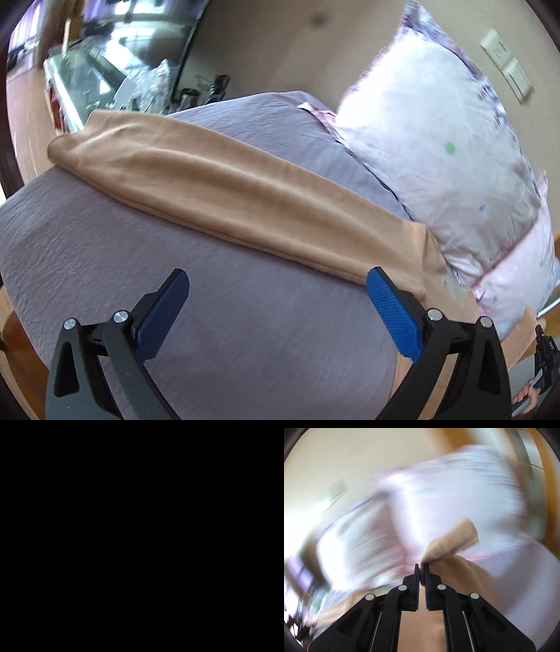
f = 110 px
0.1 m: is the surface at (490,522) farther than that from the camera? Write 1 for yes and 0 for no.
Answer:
1
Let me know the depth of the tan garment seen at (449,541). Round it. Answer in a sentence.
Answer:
The tan garment seen at (449,541) has a depth from the camera of 0.12 m.
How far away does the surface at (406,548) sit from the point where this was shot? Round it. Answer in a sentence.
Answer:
The scene depth at the surface at (406,548) is 0.32 m.
